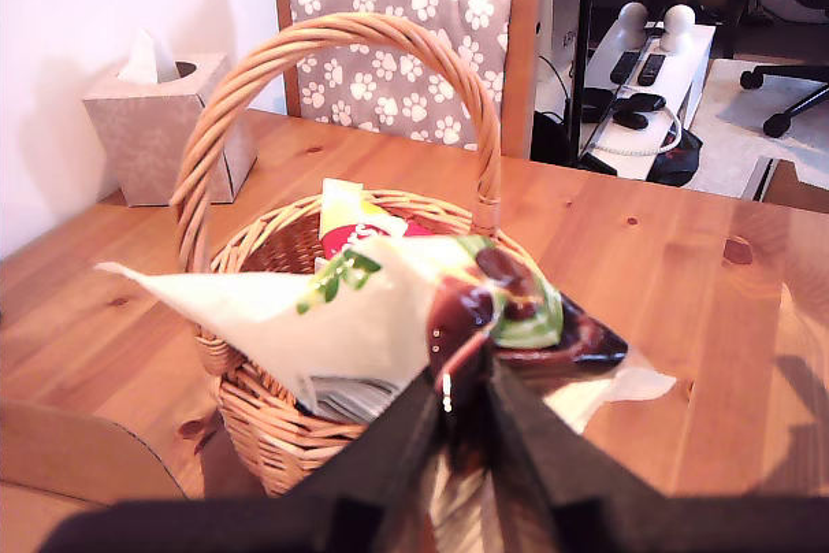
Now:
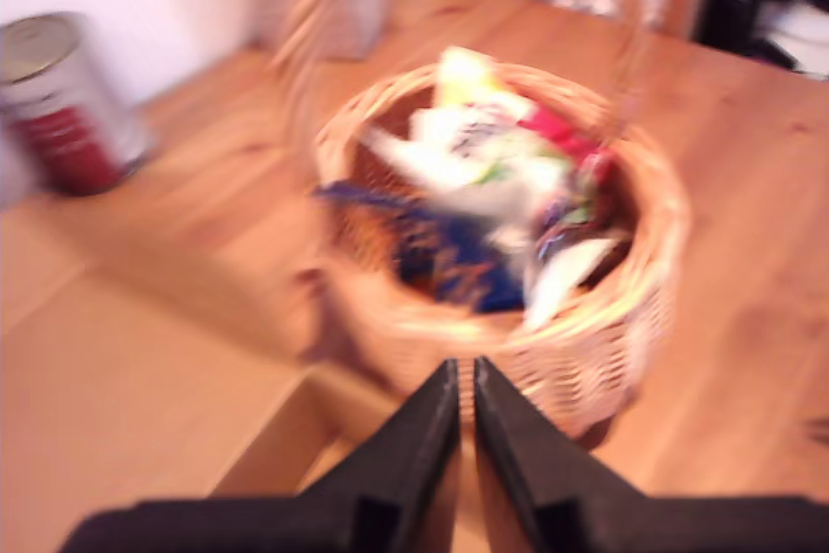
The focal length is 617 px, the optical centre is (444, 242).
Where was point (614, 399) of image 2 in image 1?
hidden
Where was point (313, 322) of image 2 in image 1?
[206, 475]
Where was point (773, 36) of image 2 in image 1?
[594, 152]
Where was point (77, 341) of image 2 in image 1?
out of view
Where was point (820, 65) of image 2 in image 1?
[636, 172]
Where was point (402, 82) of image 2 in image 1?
[285, 214]
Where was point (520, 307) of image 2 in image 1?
hidden
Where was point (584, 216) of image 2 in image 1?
hidden
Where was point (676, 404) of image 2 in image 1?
hidden
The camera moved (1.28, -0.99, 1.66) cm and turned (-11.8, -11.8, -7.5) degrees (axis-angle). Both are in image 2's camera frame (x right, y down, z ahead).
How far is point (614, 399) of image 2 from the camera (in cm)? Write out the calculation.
In image 1: hidden, so can't triangulate
Depth ≈ 31.8 cm
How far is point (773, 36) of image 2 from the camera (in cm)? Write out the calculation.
In image 1: (594, 152)
Lens distortion: small
Without the rotation = (594, 152) rotated by (11.8, 11.8, 7.5) degrees = (772, 36)
Parallax in x = 772 - 773 = -1 px, too small to triangulate
Depth ≈ 111.8 cm
